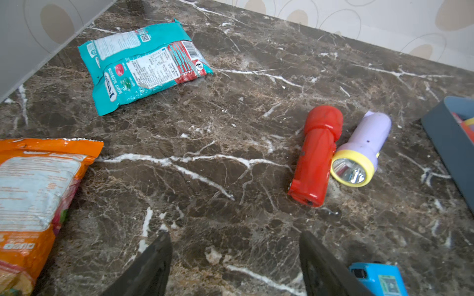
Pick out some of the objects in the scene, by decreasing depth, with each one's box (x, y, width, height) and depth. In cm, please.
teal candy bag: [78, 19, 135, 97], 22.6 cm
red flashlight: [288, 106, 55, 101], 20.9 cm
purple flashlight: [331, 111, 60, 76], 19.5 cm
blue box: [349, 263, 59, 33], 14.8 cm

